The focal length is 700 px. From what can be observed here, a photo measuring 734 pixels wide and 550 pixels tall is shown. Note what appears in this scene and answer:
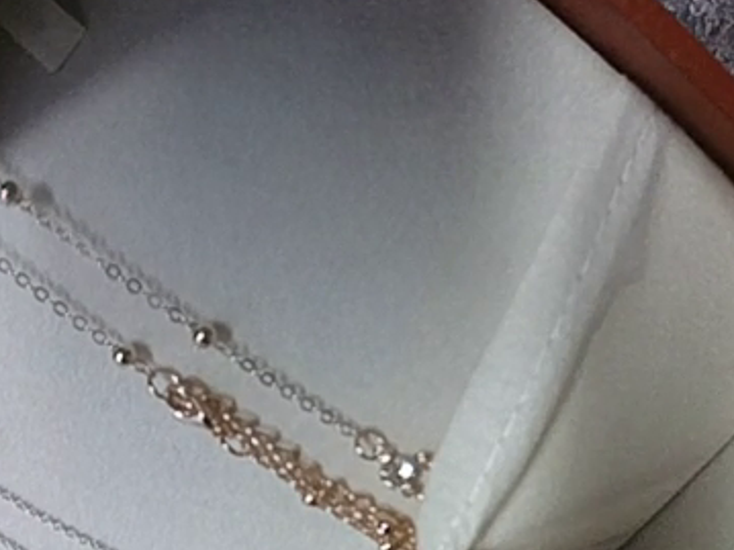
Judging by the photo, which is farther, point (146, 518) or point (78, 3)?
point (146, 518)

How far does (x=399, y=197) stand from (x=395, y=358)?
2.3 cm

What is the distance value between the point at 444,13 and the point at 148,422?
2.79 inches

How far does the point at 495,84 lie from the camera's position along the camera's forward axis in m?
0.084

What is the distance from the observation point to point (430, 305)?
0.094m

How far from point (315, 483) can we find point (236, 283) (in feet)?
0.109

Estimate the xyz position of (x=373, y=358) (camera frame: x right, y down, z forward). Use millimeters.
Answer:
(1, 12, 97)

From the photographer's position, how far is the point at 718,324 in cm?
9.4

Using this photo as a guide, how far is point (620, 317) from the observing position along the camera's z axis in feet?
0.305

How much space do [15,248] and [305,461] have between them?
0.171ft

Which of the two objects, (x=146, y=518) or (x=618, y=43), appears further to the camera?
(x=146, y=518)

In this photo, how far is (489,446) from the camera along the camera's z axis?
9.8cm

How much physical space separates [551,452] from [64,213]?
0.251 ft

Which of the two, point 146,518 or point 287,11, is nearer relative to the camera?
point 287,11

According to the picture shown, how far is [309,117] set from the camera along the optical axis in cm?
8.5

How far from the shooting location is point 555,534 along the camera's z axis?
0.102m

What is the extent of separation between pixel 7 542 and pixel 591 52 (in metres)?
0.123

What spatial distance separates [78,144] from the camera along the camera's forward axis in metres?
0.086

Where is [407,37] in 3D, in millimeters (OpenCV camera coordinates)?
(5, -29, 82)

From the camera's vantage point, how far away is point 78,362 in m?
0.097

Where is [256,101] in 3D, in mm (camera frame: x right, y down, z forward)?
(-14, -21, 84)
